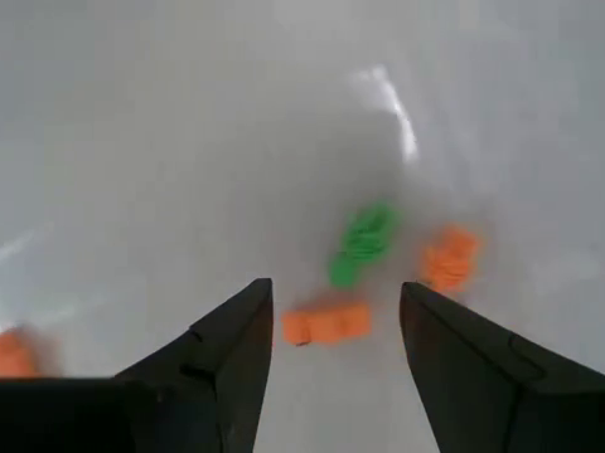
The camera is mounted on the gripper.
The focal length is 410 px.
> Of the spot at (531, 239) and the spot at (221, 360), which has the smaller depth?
the spot at (221, 360)
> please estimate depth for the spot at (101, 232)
17.4cm
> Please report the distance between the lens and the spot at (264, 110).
16.0cm
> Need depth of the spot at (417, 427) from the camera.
17.2cm
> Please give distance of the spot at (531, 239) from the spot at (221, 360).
13.7cm
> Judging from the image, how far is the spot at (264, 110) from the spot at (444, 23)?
7.4cm
